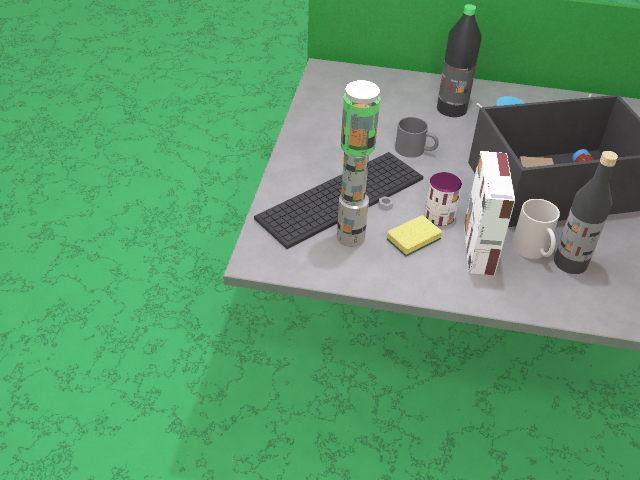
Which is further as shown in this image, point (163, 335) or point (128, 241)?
point (128, 241)

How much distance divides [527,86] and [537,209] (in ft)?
2.27

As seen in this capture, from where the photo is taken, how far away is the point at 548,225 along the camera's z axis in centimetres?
164.5

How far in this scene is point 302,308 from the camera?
2.42m

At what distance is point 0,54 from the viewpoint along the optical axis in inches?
139.02

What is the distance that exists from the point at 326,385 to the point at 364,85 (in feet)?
3.38

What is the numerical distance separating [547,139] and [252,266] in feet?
2.85

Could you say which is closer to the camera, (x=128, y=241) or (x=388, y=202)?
(x=388, y=202)

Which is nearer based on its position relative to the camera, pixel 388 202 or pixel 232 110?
pixel 388 202

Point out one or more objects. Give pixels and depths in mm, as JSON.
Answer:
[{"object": "mug", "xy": [413, 137], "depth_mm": 1938}]

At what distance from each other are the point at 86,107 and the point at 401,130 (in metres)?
1.79

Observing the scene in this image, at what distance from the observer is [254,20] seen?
387.3 cm

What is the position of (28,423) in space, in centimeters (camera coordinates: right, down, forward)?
(-80.6, 50.7, 207.2)

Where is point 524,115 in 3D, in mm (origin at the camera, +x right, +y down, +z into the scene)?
(517, -315, 1894)

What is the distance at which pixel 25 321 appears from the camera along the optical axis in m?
2.34

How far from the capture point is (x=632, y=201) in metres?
1.82

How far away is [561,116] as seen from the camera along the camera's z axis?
6.308 ft

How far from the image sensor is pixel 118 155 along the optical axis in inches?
117.56
